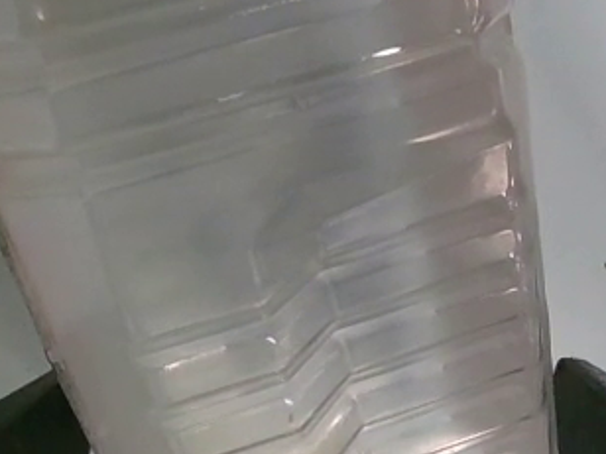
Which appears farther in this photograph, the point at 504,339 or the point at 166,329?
the point at 504,339

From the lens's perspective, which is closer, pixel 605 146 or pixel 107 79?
pixel 107 79

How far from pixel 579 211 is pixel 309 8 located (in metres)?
0.13

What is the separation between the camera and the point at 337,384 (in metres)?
0.13

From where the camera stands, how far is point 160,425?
0.383 feet

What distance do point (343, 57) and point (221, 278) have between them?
0.04m

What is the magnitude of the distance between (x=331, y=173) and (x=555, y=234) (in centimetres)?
11.9

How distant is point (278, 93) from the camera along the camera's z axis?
112 millimetres

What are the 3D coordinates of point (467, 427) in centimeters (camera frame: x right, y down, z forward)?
(3.0, 3.7, 13.7)

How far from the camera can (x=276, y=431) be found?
0.12 meters

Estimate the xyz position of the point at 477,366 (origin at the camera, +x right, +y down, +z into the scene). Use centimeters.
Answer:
(3.1, 2.5, 13.5)

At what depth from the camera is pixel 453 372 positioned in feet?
0.44

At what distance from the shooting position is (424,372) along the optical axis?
0.13m

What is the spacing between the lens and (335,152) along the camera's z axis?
11.5cm

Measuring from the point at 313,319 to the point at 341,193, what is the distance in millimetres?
21

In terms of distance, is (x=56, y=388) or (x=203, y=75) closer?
(x=203, y=75)

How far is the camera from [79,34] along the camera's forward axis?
105 millimetres

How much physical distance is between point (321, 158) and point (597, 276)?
0.14 metres

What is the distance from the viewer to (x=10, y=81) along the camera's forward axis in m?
0.11

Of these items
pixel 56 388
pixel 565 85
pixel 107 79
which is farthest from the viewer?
pixel 565 85

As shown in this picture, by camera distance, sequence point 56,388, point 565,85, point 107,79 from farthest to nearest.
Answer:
1. point 565,85
2. point 56,388
3. point 107,79

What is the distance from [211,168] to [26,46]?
0.095 feet

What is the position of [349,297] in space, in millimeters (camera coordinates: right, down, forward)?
(7, 11, 123)
